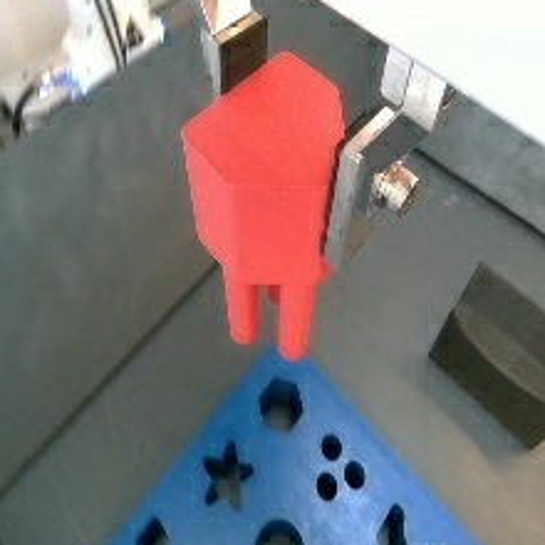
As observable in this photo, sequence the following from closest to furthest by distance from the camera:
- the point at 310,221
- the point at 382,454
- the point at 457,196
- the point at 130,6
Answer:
the point at 310,221 < the point at 382,454 < the point at 130,6 < the point at 457,196

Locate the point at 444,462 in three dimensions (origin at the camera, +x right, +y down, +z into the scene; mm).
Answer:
(176, 145, 399)

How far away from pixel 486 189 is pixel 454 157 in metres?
0.06

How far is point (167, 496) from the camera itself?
1.095 ft

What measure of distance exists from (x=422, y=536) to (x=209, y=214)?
29.3cm

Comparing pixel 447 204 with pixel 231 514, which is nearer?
pixel 231 514

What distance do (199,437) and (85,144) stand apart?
0.854 ft

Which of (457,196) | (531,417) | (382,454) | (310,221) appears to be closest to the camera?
(310,221)

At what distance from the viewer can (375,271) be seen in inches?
19.91

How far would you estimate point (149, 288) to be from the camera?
1.493 ft

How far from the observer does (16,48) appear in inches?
27.91

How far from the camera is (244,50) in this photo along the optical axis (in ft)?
0.47

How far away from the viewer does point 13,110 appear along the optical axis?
0.65 metres

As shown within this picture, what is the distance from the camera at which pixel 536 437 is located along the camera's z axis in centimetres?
38.9

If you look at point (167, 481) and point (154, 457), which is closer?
point (167, 481)

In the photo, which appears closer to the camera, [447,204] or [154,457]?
[154,457]

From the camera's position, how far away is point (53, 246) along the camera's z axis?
1.296ft

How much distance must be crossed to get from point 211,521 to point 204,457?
0.136 feet

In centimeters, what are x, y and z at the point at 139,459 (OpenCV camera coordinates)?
(-13.7, 14.5, 39.7)

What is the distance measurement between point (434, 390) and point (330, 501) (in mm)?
171

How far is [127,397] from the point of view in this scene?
42.6 centimetres

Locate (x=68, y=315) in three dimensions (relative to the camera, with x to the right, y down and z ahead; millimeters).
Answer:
(-218, 35, 406)

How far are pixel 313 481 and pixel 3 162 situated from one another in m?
0.37
